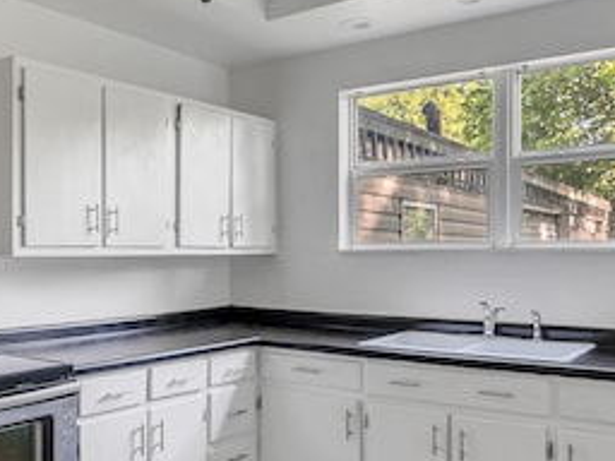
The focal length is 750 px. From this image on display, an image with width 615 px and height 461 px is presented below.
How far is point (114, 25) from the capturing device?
3.60m

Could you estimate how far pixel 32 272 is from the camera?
3213mm

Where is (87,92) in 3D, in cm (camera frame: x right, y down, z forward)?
(-94, -59, 308)

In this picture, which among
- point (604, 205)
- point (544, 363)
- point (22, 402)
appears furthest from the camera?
point (604, 205)

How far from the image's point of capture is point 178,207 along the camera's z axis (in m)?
3.62

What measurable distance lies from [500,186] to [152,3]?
189cm

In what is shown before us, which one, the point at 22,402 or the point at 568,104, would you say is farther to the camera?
the point at 568,104

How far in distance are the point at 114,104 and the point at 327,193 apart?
4.81ft

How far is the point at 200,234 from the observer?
3.75 meters

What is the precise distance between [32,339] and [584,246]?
249cm

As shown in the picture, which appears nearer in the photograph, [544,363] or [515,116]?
[544,363]

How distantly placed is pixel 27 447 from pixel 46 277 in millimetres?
1050

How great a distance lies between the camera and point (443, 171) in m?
4.07

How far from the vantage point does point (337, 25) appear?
12.5 ft

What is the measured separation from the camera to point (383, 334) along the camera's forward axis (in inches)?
156

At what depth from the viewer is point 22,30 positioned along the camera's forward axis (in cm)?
321

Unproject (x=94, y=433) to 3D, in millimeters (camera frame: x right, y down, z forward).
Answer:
(-820, 779, 2803)

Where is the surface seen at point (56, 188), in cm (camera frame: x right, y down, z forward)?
(-103, -17, 294)

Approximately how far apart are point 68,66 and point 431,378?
216 centimetres

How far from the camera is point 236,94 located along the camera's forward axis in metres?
4.58

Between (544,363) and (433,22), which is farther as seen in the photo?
(433,22)

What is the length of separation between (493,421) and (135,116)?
77.8 inches

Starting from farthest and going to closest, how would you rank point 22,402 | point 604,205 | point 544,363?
point 604,205, point 544,363, point 22,402
